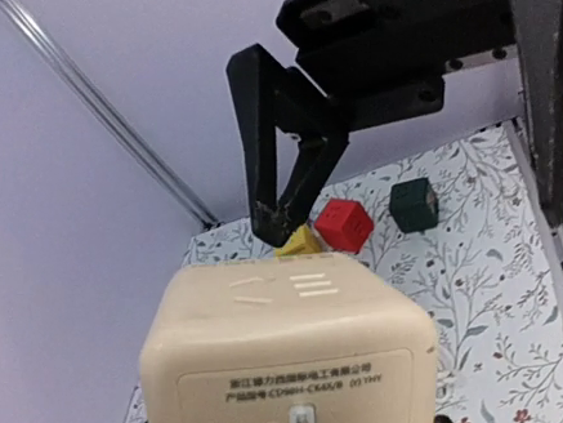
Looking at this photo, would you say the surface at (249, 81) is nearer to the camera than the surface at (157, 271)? Yep.
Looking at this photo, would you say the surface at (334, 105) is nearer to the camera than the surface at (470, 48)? Nope.
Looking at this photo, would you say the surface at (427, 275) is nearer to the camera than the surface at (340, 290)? Nope.
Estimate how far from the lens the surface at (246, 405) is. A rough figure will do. About 3 in.
